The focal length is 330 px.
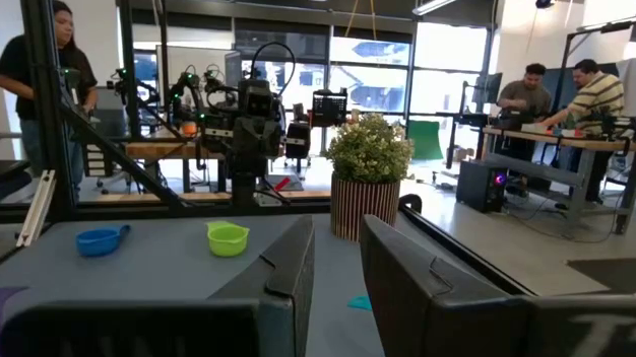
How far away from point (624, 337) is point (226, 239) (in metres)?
0.551

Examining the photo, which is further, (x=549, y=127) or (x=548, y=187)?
(x=548, y=187)

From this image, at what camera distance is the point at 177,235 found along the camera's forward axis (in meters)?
0.594

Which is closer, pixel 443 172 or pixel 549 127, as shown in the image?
pixel 549 127

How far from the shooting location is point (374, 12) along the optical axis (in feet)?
13.011

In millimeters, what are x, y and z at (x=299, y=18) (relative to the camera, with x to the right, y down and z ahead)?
(-222, -1879, 3897)

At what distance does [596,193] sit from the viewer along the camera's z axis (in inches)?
113.85

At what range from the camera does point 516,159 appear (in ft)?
10.358

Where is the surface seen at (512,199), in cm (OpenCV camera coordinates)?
(208.9, 22.4, 358.8)

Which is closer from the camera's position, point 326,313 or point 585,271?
point 326,313

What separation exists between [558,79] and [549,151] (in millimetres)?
812

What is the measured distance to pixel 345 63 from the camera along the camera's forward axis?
4079mm

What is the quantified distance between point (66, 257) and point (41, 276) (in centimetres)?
5.9

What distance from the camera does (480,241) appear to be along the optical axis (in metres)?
2.547

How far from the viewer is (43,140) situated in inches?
23.81

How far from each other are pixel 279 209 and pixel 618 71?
11.702ft

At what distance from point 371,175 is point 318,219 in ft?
0.619

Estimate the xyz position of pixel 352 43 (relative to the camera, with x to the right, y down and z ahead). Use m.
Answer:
(0.412, -1.647, 4.044)

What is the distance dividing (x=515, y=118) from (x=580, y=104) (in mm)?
473

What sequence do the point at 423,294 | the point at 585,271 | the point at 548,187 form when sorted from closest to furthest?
the point at 423,294
the point at 585,271
the point at 548,187

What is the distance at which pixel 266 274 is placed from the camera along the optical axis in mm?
68

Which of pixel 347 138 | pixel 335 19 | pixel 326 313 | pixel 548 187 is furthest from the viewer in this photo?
pixel 335 19

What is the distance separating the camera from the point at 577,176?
8.508 ft
